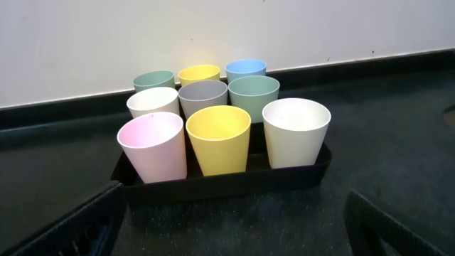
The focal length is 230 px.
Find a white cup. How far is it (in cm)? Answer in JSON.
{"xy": [297, 131], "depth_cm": 23.6}
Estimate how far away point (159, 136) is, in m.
0.295
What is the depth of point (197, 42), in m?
0.438
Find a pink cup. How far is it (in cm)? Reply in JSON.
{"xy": [153, 146], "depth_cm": 23.6}
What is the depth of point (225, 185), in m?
0.268
